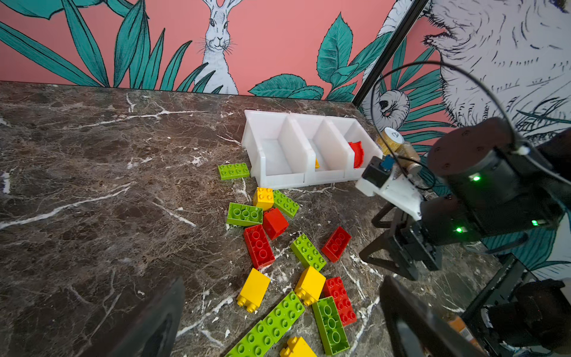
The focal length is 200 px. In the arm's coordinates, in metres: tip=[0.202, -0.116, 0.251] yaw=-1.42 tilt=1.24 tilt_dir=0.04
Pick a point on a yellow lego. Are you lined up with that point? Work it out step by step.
Yellow lego: at (252, 293)
Going straight down, the gripper lands at: (217, 344)
Error right in the image ≈ 0.035 m
Error up in the image ≈ 0.051 m
Image right, in the arm's axes = (cos(yaw), sin(yaw)) = (cos(-1.42), sin(-1.42)) = (0.150, -0.989)
Image up, in the arm's axes = (-sin(yaw), cos(yaw)) = (0.989, 0.150)
Move = error right * image right + error up * image up = 0.035 * (0.150, -0.989) + 0.051 * (0.989, 0.150) = (0.056, -0.027) m
New position = tip + move = (0.202, -0.116) + (0.056, -0.027) = (0.258, -0.143) m
Length of the move = sqrt(0.056^2 + (-0.027)^2) = 0.062 m
Lined up (within 0.02 m)? 0.062 >= 0.02, so no
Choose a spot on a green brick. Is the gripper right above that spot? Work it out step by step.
Green brick: at (332, 331)
Going straight down, the gripper lands at: (217, 344)
Error right in the image ≈ 0.163 m
Error up in the image ≈ 0.016 m
Image right, in the arm's axes = (cos(yaw), sin(yaw)) = (cos(-1.42), sin(-1.42)) = (0.150, -0.989)
Image up, in the arm's axes = (-sin(yaw), cos(yaw)) = (0.989, 0.150)
Move = error right * image right + error up * image up = 0.163 * (0.150, -0.989) + 0.016 * (0.989, 0.150) = (0.040, -0.159) m
New position = tip + move = (0.202, -0.116) + (0.040, -0.159) = (0.242, -0.275) m
Length of the move = sqrt(0.040^2 + (-0.159)^2) = 0.164 m
Lined up (within 0.02 m)? 0.164 >= 0.02, so no
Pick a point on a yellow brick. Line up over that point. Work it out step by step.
Yellow brick: at (262, 200)
Going straight down, the gripper lands at: (217, 344)
Error right in the image ≈ 0.039 m
Error up in the image ≈ 0.198 m
Image right, in the arm's axes = (cos(yaw), sin(yaw)) = (cos(-1.42), sin(-1.42)) = (0.150, -0.989)
Image up, in the arm's axes = (-sin(yaw), cos(yaw)) = (0.989, 0.150)
Move = error right * image right + error up * image up = 0.039 * (0.150, -0.989) + 0.198 * (0.989, 0.150) = (0.202, -0.009) m
New position = tip + move = (0.202, -0.116) + (0.202, -0.009) = (0.404, -0.125) m
Length of the move = sqrt(0.202^2 + (-0.009)^2) = 0.202 m
Lined up to begin with (within 0.02 m)? 0.202 >= 0.02, so no
